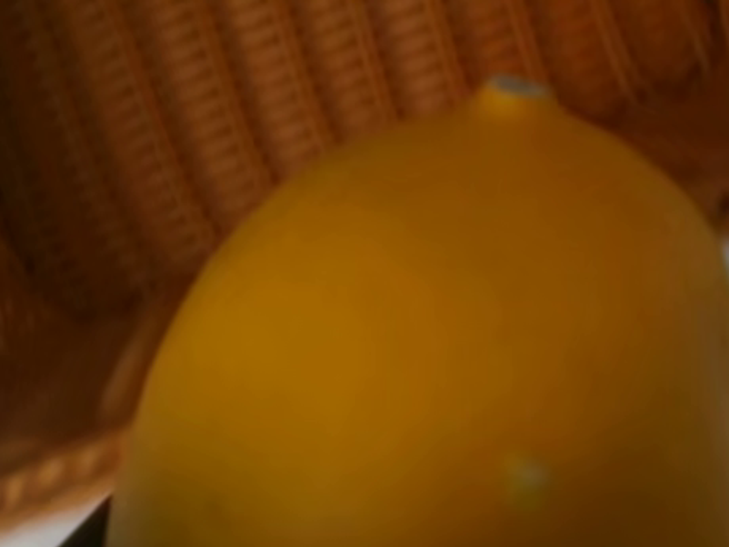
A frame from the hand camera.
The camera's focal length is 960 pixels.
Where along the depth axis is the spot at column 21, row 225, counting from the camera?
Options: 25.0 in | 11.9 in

11.9 in

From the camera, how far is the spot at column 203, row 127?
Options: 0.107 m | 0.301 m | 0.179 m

0.301 m

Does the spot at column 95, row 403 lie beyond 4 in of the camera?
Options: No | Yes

Yes

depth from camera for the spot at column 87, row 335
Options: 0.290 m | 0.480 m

0.290 m

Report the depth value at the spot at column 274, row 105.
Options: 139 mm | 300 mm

300 mm

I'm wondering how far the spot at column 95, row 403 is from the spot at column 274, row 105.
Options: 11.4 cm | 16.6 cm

11.4 cm

